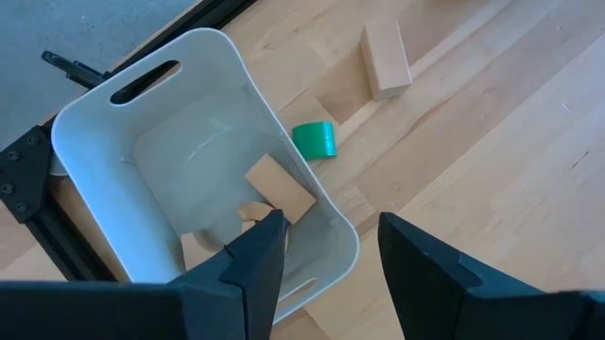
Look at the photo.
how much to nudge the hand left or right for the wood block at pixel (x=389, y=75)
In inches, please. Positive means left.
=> -2.4
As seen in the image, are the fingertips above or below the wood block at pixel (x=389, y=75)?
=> below
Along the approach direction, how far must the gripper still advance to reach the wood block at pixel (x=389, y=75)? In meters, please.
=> 0.179
